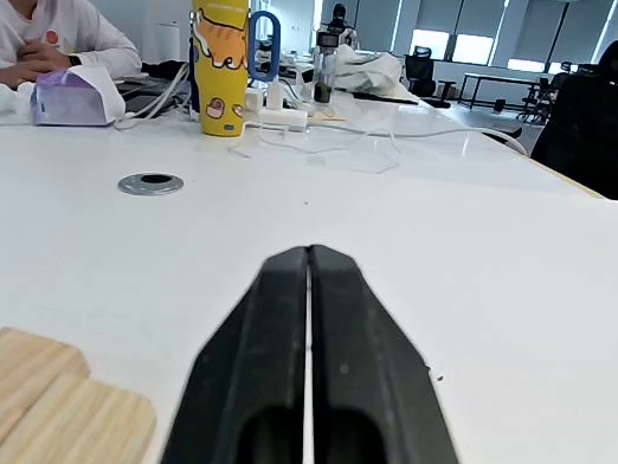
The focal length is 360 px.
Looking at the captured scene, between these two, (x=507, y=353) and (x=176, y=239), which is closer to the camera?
(x=507, y=353)

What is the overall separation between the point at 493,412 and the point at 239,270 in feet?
0.51

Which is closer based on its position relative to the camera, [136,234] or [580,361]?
[580,361]

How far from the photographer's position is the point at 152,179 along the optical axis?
36.1 cm

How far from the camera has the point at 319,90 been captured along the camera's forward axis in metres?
1.06

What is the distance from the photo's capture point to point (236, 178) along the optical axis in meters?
0.40

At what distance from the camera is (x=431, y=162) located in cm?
55.9

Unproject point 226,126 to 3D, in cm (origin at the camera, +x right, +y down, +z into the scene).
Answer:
(-13.4, -17.1, 58.5)

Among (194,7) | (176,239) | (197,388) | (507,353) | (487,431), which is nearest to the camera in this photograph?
(197,388)

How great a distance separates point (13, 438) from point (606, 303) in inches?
12.54

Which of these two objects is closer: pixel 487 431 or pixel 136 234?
pixel 487 431

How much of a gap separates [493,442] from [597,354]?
10.0cm

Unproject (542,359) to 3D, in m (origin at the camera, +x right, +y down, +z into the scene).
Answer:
(0.122, 0.067, 0.190)

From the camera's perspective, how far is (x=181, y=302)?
196mm

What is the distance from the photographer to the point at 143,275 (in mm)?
215

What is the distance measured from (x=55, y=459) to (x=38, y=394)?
28 mm

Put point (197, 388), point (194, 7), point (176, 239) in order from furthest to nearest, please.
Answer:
point (194, 7)
point (176, 239)
point (197, 388)

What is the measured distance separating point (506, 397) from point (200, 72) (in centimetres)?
56.4

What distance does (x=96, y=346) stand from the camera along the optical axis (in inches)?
6.35

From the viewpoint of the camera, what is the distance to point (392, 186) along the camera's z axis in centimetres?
43.2

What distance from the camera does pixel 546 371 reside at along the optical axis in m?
0.18

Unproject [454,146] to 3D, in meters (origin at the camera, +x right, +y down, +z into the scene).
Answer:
(0.275, -0.163, 0.701)

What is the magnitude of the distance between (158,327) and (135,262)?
6.7 centimetres
